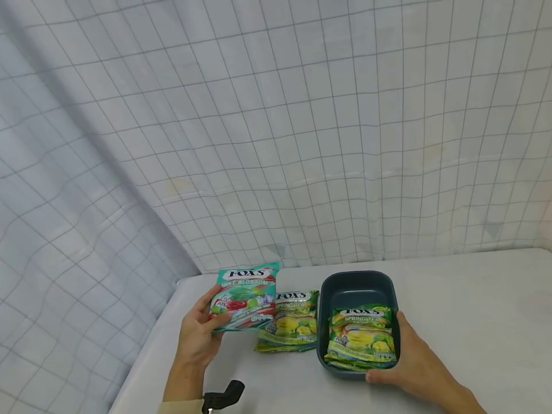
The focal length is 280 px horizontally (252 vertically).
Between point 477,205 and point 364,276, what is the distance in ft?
1.110

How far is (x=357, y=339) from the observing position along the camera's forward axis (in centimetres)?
51.2

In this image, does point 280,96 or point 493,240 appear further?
point 493,240

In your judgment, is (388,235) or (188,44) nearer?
(188,44)

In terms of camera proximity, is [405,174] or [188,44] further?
[405,174]

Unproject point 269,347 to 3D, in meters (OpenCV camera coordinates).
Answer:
(-0.011, 0.332, 0.597)

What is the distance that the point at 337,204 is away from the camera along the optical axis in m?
0.652

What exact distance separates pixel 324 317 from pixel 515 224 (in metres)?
0.544

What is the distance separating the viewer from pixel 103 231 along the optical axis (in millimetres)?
666

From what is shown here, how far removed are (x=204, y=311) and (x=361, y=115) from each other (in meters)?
0.518

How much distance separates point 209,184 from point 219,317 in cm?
31.7

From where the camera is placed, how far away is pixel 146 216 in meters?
0.763

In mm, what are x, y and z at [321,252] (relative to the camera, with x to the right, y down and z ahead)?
(128, 141, 753)

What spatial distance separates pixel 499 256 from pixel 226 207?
0.715 meters

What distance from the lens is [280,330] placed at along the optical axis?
62.2cm

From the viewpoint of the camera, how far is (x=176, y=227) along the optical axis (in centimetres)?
74.9

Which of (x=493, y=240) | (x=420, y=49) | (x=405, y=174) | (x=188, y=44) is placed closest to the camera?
(x=420, y=49)

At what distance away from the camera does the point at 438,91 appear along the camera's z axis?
0.465m

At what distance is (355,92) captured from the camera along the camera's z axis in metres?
0.486

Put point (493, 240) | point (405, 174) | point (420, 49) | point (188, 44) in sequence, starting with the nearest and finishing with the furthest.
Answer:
point (420, 49)
point (188, 44)
point (405, 174)
point (493, 240)

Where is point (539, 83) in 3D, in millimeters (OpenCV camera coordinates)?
(472, -247, 422)

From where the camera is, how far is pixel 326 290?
0.622 metres

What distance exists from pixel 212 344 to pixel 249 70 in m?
0.541
